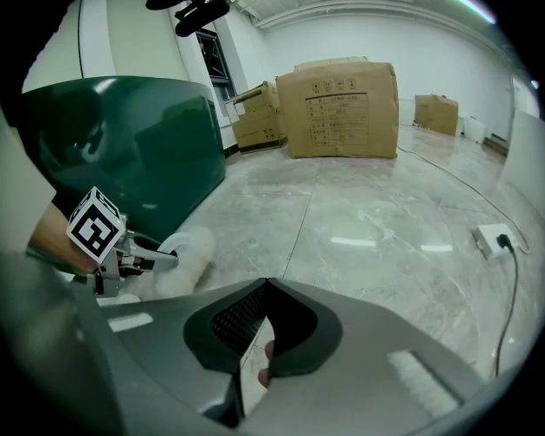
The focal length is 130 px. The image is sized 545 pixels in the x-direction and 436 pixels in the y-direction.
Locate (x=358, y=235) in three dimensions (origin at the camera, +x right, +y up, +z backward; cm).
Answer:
(18.5, -3.9, -25.2)

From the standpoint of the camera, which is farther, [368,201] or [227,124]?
[227,124]

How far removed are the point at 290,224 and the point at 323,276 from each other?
15.2 centimetres

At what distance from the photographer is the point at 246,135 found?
3.427 feet

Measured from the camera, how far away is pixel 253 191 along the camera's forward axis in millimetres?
511

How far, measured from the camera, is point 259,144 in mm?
1065

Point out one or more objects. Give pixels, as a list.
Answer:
- dark green bathtub (143, 135)

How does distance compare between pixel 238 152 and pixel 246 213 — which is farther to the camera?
pixel 238 152

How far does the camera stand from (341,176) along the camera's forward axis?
448 mm

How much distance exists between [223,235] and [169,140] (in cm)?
38.3

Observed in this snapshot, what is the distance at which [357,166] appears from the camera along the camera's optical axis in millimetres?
479

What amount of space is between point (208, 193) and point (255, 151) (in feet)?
2.40

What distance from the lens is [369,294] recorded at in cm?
16.6

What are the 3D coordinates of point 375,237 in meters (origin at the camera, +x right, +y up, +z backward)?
(0.219, -0.042, -0.236)

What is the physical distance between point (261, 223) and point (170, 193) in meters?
0.35

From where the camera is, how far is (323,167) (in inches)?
21.08

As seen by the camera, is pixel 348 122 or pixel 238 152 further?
pixel 238 152

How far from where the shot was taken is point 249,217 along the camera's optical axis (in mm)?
389
